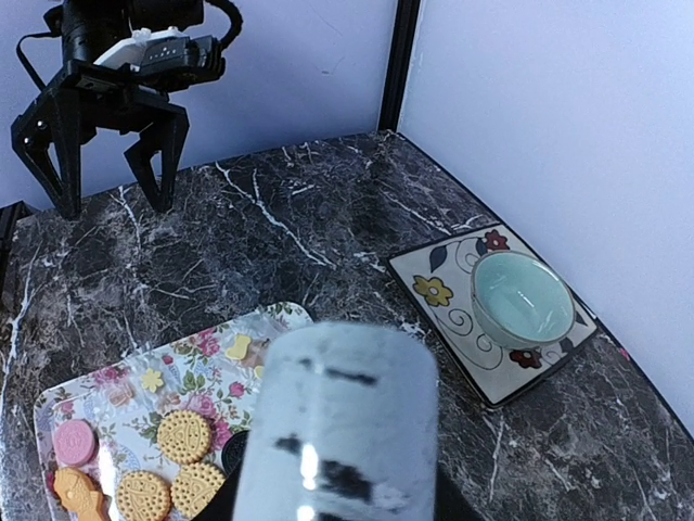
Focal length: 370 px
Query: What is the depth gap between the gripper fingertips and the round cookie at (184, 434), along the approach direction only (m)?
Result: 0.117 m
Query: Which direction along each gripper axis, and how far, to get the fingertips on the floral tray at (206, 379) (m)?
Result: left: 0.121 m, down: 0.147 m, forward: 0.177 m
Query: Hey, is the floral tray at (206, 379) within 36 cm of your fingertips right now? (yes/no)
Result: yes
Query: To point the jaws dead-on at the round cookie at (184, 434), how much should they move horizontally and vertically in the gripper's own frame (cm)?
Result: left: 12.7 cm, down: 15.7 cm
